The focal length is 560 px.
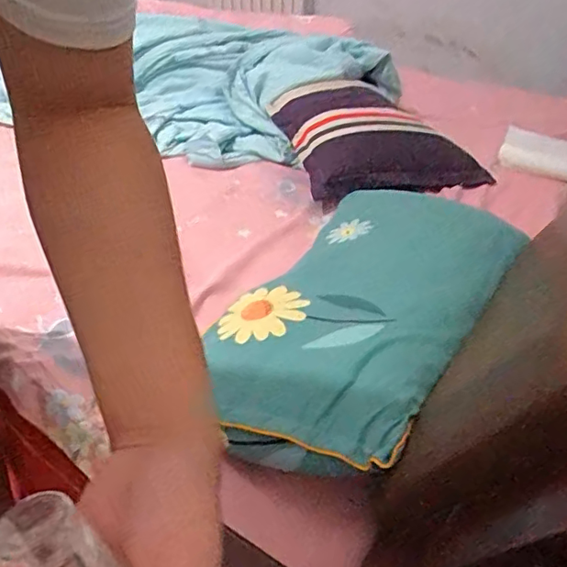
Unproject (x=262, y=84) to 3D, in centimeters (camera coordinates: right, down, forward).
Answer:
(-5.1, -49.0, 137.8)

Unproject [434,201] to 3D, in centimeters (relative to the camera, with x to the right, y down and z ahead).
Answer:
(28.7, -15.6, 106.2)

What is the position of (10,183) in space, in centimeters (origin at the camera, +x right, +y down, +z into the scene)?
(-68.5, -25.0, 140.1)

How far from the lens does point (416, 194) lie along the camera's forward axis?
1.070 metres

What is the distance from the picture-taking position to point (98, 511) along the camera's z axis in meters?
0.255

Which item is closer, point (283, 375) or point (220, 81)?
point (283, 375)

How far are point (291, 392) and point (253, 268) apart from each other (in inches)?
17.59

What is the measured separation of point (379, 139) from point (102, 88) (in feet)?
2.914

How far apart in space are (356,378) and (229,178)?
0.716 metres

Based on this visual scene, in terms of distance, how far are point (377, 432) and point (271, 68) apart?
1080mm

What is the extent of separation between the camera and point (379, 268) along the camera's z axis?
2.924ft

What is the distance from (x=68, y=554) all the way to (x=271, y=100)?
3.975 feet

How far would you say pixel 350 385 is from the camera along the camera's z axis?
631mm

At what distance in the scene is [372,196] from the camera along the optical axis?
1.075 meters

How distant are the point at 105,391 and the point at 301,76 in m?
1.181

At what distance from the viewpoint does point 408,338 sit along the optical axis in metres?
0.696

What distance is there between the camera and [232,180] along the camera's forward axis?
1223 mm

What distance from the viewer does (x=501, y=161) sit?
1.309m

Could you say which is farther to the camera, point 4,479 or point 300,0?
point 300,0

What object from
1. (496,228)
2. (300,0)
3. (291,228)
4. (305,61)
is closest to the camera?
(496,228)

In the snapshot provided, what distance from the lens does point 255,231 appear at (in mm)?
1104

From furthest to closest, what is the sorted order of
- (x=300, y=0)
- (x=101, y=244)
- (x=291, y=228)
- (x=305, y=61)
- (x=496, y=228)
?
(x=300, y=0), (x=305, y=61), (x=291, y=228), (x=496, y=228), (x=101, y=244)

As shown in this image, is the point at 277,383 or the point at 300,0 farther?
the point at 300,0
